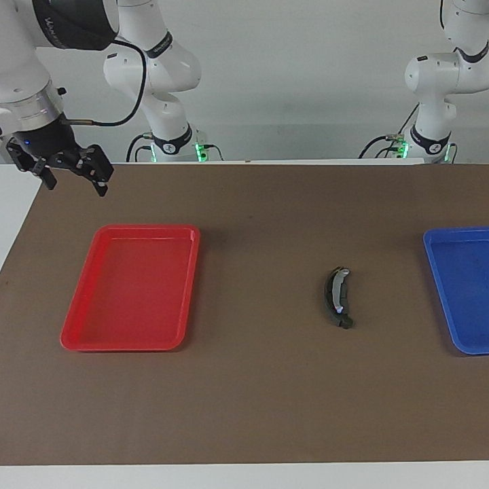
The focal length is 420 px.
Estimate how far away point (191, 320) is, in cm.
94.3
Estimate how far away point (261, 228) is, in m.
1.10
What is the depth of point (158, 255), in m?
1.05
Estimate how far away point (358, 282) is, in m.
1.02
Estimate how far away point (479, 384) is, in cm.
87.6
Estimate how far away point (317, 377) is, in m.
0.88
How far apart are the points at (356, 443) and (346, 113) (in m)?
1.44
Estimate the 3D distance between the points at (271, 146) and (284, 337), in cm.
127.4
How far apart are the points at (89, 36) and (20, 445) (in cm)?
74.6
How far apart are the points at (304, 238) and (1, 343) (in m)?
0.72
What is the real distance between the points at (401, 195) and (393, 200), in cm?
3.2
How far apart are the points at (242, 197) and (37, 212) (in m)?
0.55
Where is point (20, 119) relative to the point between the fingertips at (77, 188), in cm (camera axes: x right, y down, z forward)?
2.5, -6.5, -18.3
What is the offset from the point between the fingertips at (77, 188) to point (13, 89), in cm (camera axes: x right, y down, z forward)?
3.5, -9.4, -21.1
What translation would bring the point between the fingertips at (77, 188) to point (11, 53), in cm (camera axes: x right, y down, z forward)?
5.4, -12.4, -24.3
